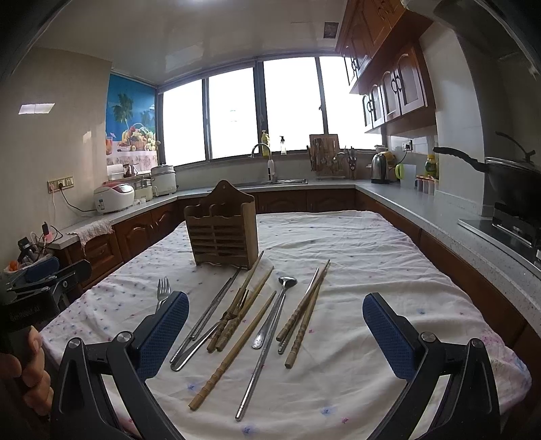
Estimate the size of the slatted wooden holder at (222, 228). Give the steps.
Real size ≈ 18.3 cm
Edges: (217, 183), (223, 263)
Apparent size = sqrt((223 - 217)^2 + (263 - 183)^2) = 80 px
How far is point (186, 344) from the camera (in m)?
0.229
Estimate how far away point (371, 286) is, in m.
0.318
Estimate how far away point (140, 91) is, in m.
1.617
